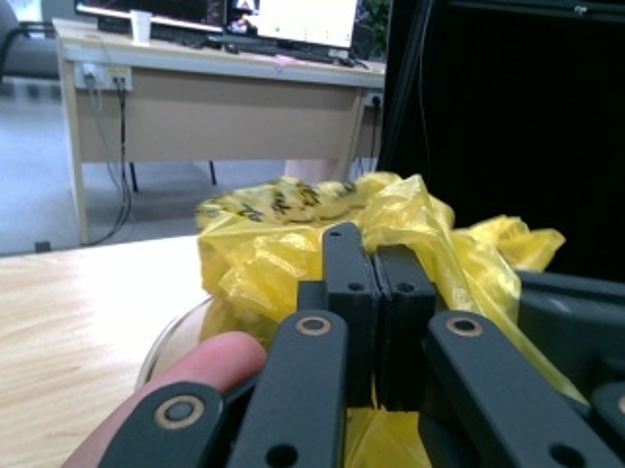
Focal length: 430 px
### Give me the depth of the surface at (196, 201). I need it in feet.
6.9 ft.

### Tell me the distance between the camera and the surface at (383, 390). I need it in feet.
0.3 ft.

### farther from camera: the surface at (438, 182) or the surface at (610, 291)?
The surface at (438, 182).

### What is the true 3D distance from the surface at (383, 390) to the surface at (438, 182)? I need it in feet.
4.6 ft.

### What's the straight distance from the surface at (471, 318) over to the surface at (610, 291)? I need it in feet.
0.2 ft.

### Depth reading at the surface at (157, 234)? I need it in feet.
5.8 ft.

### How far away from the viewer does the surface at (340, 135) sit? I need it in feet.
6.4 ft.

